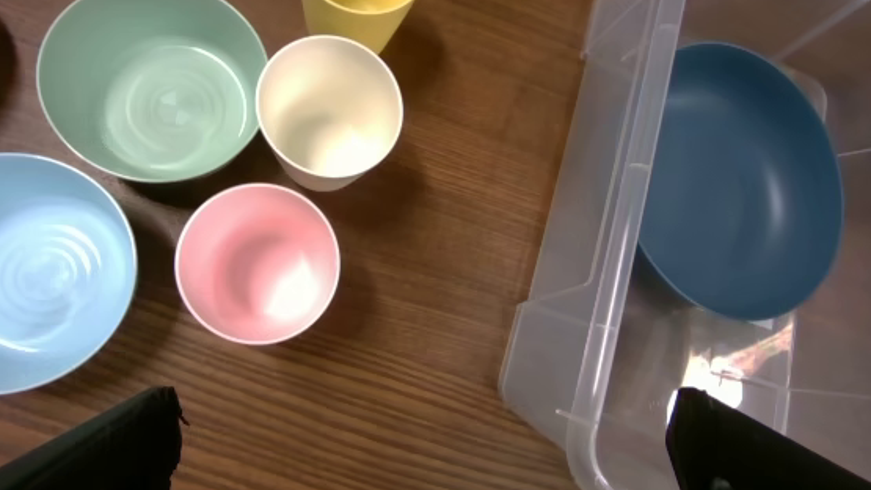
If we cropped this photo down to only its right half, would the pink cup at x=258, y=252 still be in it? no
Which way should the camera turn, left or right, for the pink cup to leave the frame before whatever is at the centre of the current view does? right
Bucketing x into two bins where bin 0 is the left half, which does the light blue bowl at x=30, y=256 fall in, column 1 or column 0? column 0
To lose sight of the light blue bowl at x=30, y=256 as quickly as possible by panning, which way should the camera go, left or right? right
